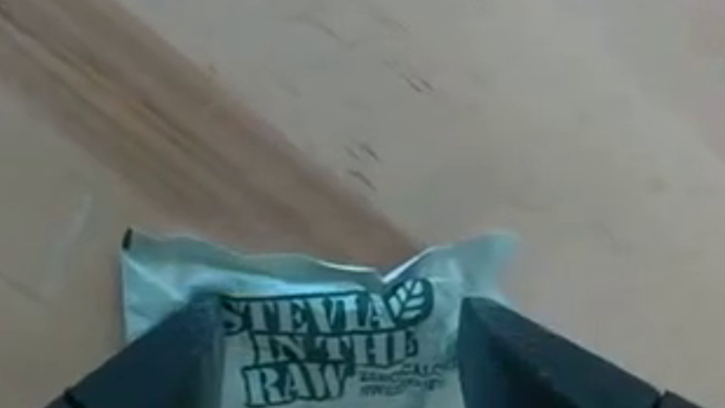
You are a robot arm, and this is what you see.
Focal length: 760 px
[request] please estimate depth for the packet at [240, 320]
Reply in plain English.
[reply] Around 106 mm.
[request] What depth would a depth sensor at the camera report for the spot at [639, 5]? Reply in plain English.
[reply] It's about 123 mm away.
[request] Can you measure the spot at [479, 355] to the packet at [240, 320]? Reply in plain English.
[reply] That's roughly 33 mm.
